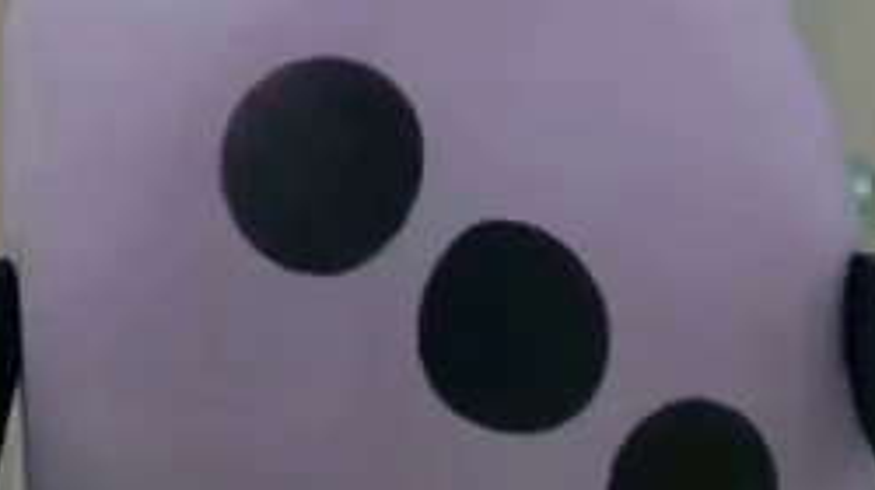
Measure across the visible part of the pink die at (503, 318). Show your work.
Physical size ≈ 7.3 cm
Endpoints: (26, 318), (838, 318)
Size in the image = 838 - 26 = 812 px
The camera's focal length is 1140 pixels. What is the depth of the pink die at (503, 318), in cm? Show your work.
Depth = focal length × physical size / size in the image = 1140 × 7.3 / 812 = 10.2 cm
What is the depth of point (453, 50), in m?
0.105
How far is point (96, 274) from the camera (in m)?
0.101
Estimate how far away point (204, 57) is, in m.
0.104
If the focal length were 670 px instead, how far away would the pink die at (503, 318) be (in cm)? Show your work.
Depth = focal length × physical size / size in the image = 670 × 7.3 / 812 = 6.0 cm
